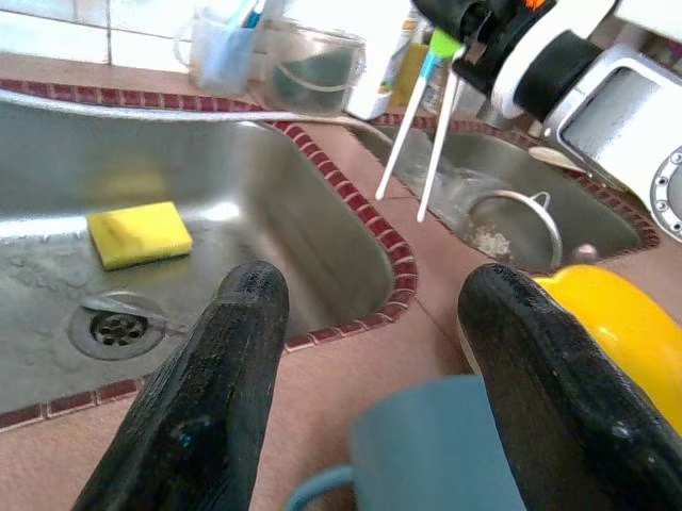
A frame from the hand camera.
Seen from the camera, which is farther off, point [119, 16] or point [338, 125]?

point [338, 125]

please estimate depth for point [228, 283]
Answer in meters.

about 0.094m

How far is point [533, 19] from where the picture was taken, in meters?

about 0.233m

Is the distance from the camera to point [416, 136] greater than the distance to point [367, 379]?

yes

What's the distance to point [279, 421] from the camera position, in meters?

about 0.214m

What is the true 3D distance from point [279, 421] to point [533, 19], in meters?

about 0.254m

